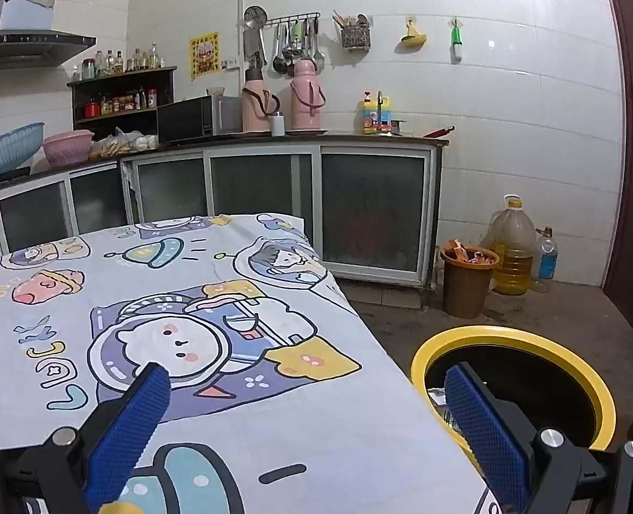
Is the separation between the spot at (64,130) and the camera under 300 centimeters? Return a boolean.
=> true
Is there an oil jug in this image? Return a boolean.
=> true
